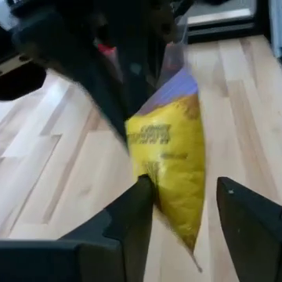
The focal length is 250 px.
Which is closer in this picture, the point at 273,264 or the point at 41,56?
the point at 273,264

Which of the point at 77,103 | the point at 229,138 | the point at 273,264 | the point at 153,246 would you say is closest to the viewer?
the point at 273,264

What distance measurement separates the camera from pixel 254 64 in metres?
0.45

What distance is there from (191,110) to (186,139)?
0.01 m

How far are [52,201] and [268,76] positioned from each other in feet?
1.25

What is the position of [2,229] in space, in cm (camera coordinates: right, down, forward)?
(-15.8, 10.1, 30.3)

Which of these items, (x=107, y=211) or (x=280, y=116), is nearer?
(x=107, y=211)

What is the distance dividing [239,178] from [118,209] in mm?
235

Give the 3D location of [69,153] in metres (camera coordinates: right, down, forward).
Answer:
(-0.102, 0.019, 0.376)

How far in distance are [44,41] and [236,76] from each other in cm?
38.1

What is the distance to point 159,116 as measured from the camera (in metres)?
0.10

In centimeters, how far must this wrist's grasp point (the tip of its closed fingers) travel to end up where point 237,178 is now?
19.2

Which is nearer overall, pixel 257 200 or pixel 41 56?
pixel 257 200

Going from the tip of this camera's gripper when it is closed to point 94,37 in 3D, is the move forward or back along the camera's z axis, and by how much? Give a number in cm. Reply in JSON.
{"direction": "forward", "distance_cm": 3.5}

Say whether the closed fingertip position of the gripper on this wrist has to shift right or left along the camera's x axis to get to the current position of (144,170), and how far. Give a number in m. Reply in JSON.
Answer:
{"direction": "left", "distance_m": 0.018}

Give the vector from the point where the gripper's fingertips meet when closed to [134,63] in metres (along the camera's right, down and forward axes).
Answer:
(-0.023, -0.056, 0.010)

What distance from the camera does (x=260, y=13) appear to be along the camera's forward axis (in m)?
0.50

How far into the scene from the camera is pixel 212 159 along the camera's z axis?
0.31 metres

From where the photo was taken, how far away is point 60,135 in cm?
41.6

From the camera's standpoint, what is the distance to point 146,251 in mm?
88

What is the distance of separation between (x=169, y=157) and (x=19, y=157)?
1.156ft

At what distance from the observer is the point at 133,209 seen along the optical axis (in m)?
0.07

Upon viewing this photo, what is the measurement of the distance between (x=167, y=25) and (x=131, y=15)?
3.1 centimetres

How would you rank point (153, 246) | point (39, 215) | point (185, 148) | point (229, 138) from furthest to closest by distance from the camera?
point (229, 138) → point (39, 215) → point (153, 246) → point (185, 148)

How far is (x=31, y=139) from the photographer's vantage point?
0.42m

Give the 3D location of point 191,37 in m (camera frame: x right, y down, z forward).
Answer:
(0.114, -0.232, 0.560)

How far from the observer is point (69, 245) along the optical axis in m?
0.04
